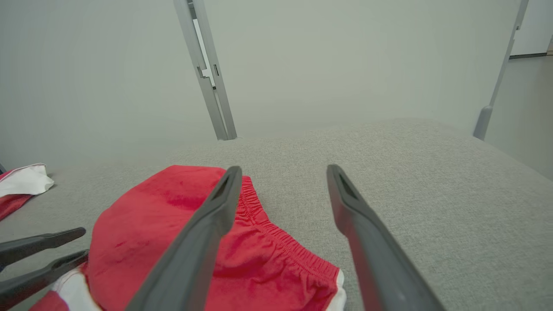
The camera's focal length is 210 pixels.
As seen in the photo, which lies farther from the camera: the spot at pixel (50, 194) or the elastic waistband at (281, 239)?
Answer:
The spot at pixel (50, 194) lies farther out.
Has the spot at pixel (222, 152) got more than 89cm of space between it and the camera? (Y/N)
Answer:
N
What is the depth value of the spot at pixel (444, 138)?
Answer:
Somewhere near 37.7cm.
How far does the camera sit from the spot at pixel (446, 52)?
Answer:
I'd estimate 67.2cm.
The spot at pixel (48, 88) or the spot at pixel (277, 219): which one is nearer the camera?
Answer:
Closer: the spot at pixel (277, 219)
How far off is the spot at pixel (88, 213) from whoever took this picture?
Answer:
Looks like 30.8cm.
